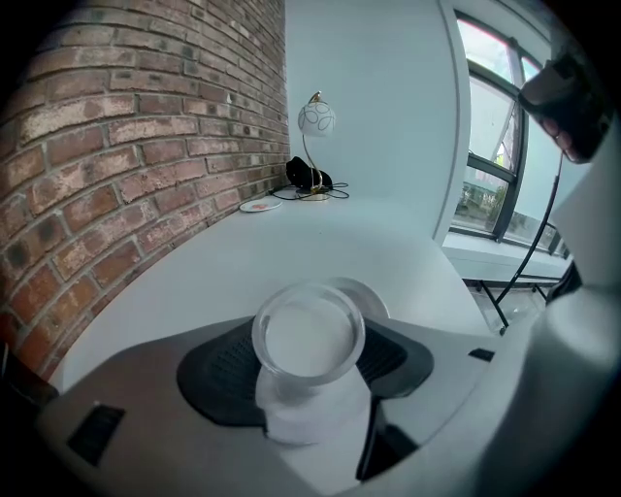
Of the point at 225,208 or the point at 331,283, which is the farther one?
the point at 225,208

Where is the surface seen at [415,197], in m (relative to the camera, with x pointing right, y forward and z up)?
(0.700, 0.824, 0.320)

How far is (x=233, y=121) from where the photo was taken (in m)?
0.379

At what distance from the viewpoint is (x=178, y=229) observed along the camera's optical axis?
289 millimetres

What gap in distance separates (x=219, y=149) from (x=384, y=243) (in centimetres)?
53.3

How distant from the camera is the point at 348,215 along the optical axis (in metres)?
0.429

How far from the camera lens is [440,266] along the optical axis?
215 millimetres

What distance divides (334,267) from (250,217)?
318mm

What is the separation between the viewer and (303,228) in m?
0.353

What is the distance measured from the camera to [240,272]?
221 millimetres

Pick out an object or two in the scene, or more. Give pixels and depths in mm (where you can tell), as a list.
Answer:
- wall (127, 147)
- cup (309, 341)
- shallow white dish (377, 298): 155 mm

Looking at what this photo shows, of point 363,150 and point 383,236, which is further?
point 363,150

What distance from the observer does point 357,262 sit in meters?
0.236

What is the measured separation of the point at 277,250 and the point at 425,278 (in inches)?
10.20

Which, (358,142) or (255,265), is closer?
(255,265)

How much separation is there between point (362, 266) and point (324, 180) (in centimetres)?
59.6

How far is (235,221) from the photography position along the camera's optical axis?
0.408 metres

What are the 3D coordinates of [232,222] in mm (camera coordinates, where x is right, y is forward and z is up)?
(-229, 400, 68)
